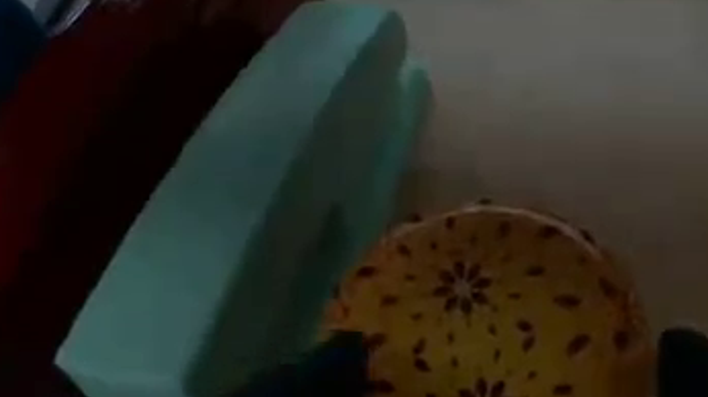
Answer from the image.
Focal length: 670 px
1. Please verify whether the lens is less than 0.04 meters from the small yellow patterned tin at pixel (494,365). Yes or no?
No
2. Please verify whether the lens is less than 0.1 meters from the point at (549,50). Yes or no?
No
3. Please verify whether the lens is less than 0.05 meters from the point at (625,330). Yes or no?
No
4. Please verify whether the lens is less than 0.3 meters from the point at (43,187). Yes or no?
Yes
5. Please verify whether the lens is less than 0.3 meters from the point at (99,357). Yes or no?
Yes
